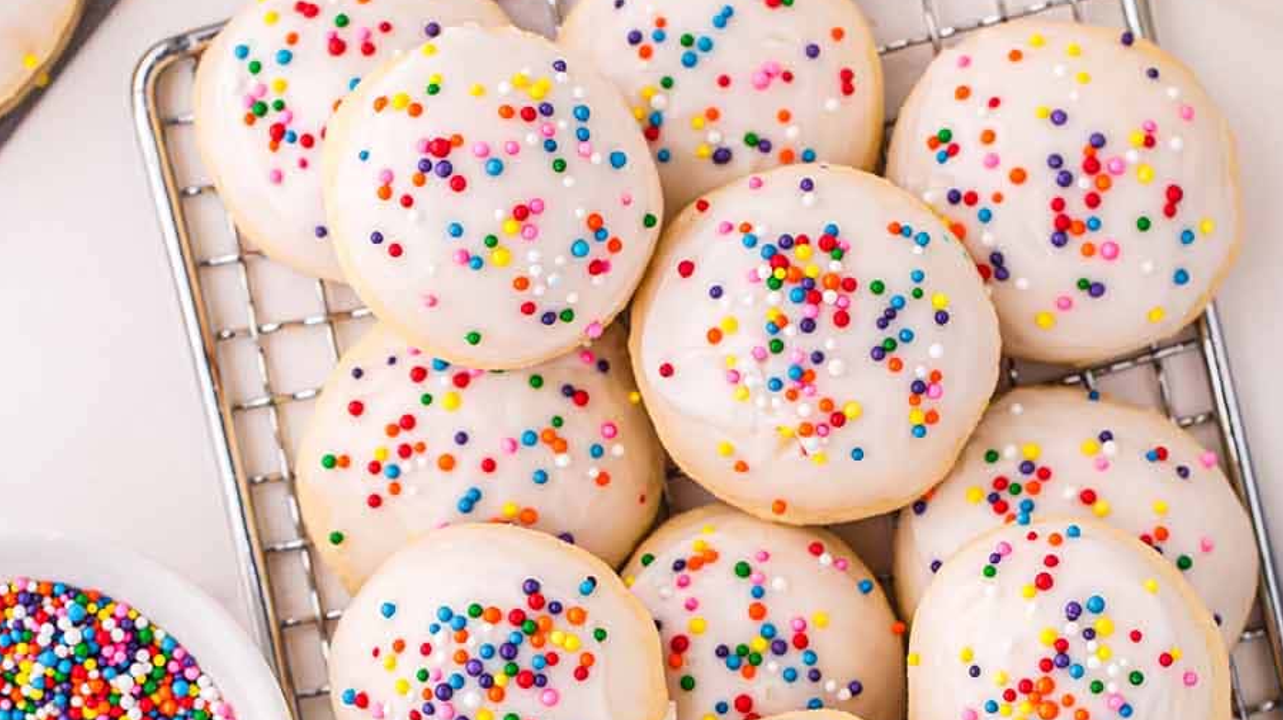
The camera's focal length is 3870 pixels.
A grasp on the round cookie at (814, 345) requires a jaw opening of about 57 millimeters.
From the viewpoint of this photo, the round cookie at (814, 345) is 612 millimeters away.
